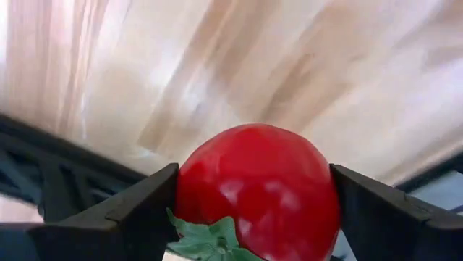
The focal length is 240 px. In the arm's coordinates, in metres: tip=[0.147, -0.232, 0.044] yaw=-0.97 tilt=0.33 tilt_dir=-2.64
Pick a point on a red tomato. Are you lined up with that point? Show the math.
Red tomato: at (257, 190)
Going straight down, the gripper lands at: (252, 107)
Offset right in the picture ≈ 0.000 m
Offset up in the picture ≈ 0.021 m (measured in the arm's xy plane; from this camera angle, the point appears below the landing spot)
Picture right, in the arm's axes = (cos(yaw), sin(yaw)) = (cos(-0.97), sin(-0.97)) = (0.565, -0.825)
Picture up, in the arm's axes = (-sin(yaw), cos(yaw)) = (0.825, 0.565)
Move = offset right × picture right + offset up × picture up = 0.000 × (0.565, -0.825) + 0.021 × (0.825, 0.565) = (0.017, 0.012) m
New position = tip + move = (0.147, -0.232) + (0.017, 0.012) = (0.164, -0.220) m
Length of the move = √(0.017² + 0.012²) = 0.021 m
Lined up (within 0.02 m)? 0.021 ≥ 0.02, so no
